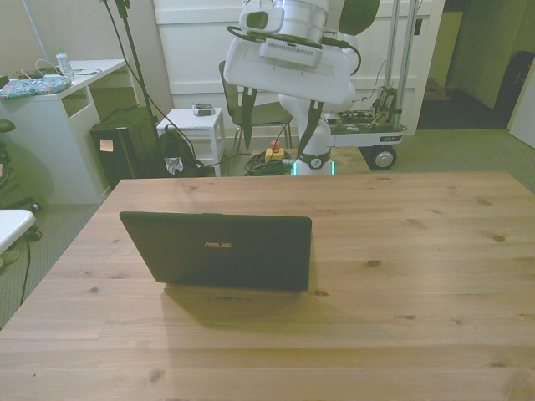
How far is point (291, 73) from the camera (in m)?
0.49
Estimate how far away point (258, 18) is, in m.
0.47
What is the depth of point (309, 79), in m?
0.49
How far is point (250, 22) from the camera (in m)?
0.47
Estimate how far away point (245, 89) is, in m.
0.51
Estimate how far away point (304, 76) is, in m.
0.49
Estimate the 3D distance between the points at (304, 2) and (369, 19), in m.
0.15
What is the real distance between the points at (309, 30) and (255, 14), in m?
0.08
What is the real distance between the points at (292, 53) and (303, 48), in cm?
2.2
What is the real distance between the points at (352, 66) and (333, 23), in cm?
11.7
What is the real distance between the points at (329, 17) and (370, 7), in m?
0.07
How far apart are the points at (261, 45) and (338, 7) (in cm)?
15.2
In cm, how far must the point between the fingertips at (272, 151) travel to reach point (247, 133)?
5.1
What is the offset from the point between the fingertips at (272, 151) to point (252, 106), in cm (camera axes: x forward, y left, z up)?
-2.7, 3.1, 6.7
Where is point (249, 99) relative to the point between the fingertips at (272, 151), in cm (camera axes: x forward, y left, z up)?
-3.0, 3.6, 7.7
